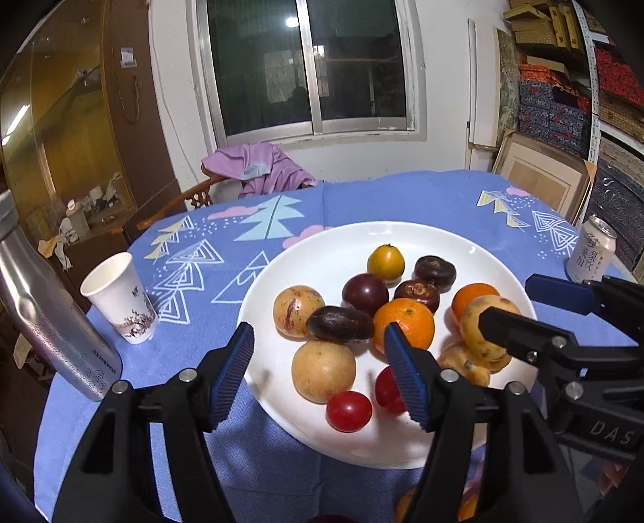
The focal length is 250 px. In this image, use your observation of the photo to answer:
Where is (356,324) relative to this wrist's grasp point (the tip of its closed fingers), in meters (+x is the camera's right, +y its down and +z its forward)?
(0.026, 0.005, 0.030)

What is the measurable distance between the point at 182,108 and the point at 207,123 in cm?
17.1

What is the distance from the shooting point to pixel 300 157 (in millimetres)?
1201

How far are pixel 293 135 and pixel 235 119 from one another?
352 millimetres

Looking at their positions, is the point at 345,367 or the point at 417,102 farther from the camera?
the point at 417,102

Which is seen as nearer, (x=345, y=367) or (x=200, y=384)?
(x=200, y=384)

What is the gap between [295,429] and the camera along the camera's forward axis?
4.57 inches

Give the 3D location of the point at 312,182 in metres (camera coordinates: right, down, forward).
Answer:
(-0.018, -0.266, 0.763)

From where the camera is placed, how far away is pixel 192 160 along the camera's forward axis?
1129 mm

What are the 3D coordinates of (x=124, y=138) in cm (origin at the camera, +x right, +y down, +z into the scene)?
(-79.7, -52.3, 68.2)

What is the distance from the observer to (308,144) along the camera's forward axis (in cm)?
116.6

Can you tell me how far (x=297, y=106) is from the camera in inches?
45.31

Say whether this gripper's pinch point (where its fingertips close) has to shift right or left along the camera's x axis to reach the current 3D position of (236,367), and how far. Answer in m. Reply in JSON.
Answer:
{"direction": "left", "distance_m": 0.032}

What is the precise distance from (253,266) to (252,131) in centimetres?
120.2

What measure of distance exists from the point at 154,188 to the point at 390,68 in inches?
54.74

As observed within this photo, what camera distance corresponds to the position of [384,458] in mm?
100

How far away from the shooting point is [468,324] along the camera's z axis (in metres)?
0.131

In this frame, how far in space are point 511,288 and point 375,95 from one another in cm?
135.3

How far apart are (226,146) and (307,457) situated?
146.1cm

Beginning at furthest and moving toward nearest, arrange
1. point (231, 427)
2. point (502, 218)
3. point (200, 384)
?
point (502, 218) > point (231, 427) > point (200, 384)

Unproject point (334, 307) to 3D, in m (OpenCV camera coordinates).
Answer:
(0.011, 0.028, 0.165)

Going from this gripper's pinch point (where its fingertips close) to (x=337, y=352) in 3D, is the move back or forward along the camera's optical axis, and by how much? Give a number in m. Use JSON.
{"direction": "forward", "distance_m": 0.025}

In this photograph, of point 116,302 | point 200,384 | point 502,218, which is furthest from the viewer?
point 502,218

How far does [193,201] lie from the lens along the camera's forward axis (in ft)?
3.073

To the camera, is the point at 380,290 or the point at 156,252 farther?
the point at 156,252

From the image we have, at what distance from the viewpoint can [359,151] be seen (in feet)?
3.900

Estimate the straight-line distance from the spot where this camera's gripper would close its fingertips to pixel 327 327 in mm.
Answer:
30
